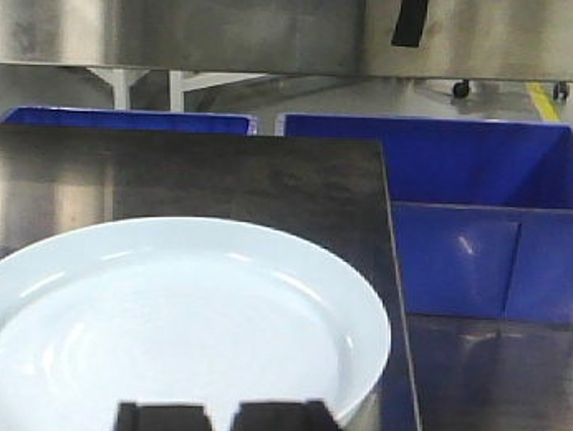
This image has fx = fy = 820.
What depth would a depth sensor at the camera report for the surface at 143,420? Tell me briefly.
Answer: 10 cm or so.
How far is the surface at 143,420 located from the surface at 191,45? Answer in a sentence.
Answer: That's roughly 48 cm.
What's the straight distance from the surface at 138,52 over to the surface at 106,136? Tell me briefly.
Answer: Looks like 6 cm.
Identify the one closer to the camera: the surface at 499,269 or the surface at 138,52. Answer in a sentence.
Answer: The surface at 138,52 is closer to the camera.
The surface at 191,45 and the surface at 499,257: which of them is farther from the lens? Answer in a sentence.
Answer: That would be the surface at 499,257.
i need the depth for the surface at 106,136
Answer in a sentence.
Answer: It's about 57 cm away.
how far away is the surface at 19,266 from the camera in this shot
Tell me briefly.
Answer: Roughly 37 cm.
